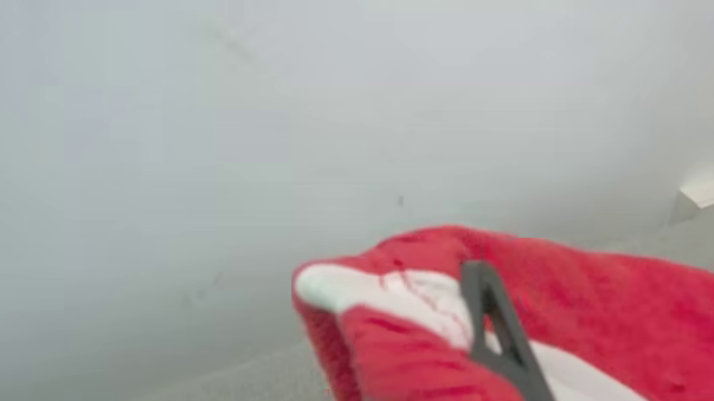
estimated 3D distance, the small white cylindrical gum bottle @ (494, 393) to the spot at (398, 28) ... Not visible
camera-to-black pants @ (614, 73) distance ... Not visible
pale wall position in the image ... (276, 20)
line length the spot at (465, 88) to the spot at (232, 75) ... 209 mm
